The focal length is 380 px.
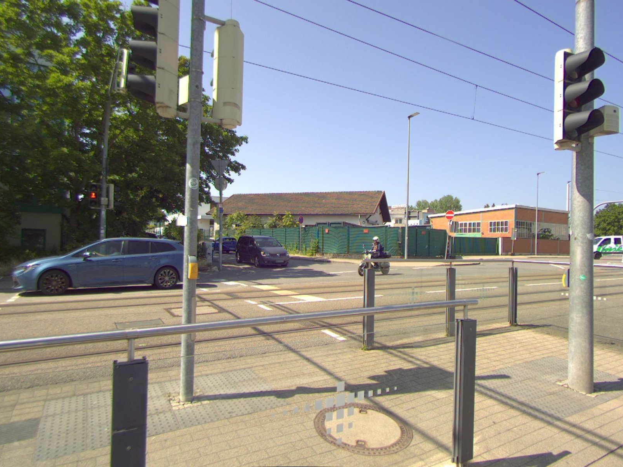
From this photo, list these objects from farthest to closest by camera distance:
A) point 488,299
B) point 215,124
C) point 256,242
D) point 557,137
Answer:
point 256,242, point 488,299, point 557,137, point 215,124

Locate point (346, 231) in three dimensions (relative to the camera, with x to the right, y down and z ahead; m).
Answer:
(2.39, -0.11, 26.43)

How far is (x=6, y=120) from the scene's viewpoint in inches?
474

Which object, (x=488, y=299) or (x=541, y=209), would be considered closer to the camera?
(x=488, y=299)

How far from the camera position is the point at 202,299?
7773mm

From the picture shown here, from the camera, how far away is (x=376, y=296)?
8.65m

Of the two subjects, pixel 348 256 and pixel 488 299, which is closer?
pixel 488 299

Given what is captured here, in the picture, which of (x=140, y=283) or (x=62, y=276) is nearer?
(x=62, y=276)

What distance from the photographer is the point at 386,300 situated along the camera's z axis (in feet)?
26.9

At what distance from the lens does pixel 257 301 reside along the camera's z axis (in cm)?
765

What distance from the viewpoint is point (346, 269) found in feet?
59.4

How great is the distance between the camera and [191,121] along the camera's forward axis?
3.19 m

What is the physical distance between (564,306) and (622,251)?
2459 cm

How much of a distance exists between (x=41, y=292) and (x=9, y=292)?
740 mm

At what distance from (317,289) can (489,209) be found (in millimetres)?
45770

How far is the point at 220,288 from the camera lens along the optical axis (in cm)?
961

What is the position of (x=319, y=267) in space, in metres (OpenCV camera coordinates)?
(0.39, 1.61, 18.96)

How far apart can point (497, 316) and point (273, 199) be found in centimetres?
4461

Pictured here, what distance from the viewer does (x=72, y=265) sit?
31.1 ft

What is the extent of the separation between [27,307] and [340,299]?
5.81 m

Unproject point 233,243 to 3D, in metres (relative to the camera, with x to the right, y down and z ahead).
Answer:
(-6.62, 0.79, 32.28)

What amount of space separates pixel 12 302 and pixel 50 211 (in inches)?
527

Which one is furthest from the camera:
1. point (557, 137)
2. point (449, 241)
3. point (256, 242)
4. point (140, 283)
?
point (449, 241)
